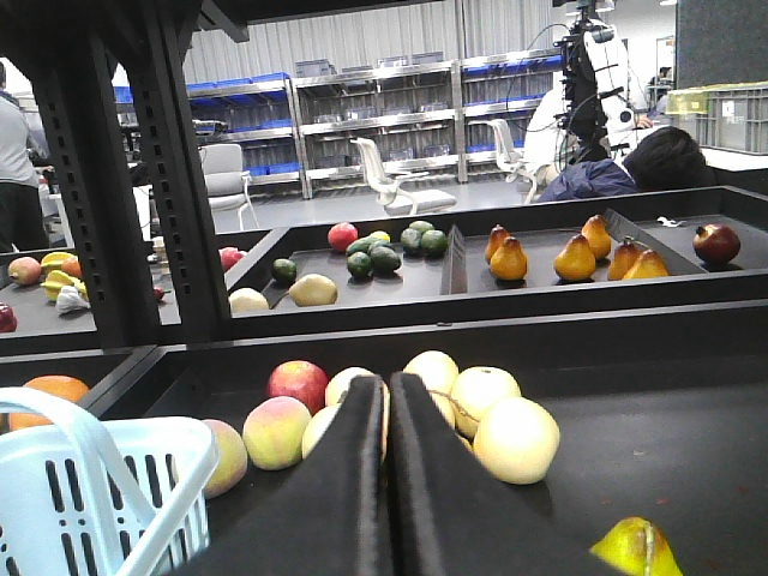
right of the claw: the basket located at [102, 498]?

no

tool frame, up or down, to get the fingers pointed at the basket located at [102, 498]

Down.

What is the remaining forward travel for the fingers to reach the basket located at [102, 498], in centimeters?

Roughly 14.8 centimeters.

